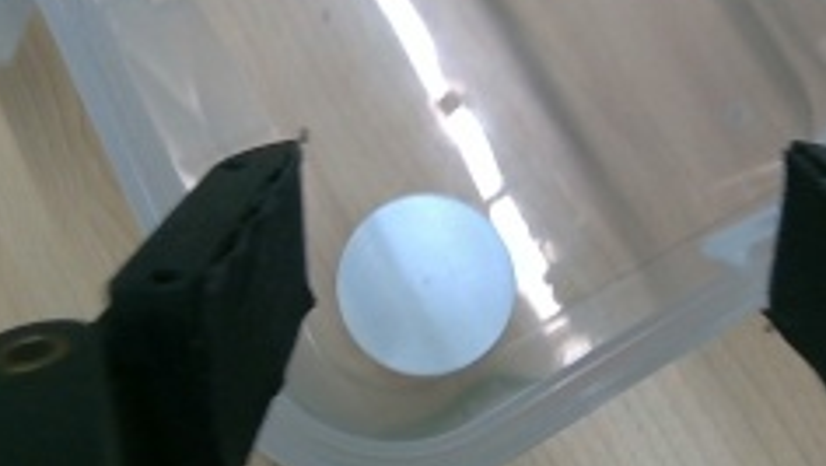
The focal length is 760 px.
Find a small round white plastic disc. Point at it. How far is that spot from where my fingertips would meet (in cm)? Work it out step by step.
Where the fingertips would meet: at (534, 187), depth ≈ 11.2 cm
Small round white plastic disc: at (428, 278), depth ≈ 22.3 cm
Ahead = object depth - fingertip depth = 22.3 - 11.2 = 11.1 cm
Right of the fingertips ≈ -2.2 cm
Down from the fingertips ≈ 3.3 cm
Total distance = √(ahead² + right² + down²) = √(11.1² + (-2.2)² + 3.3²) = 11.8 cm
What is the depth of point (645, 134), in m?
0.240
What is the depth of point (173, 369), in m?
0.067
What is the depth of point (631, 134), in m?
0.240
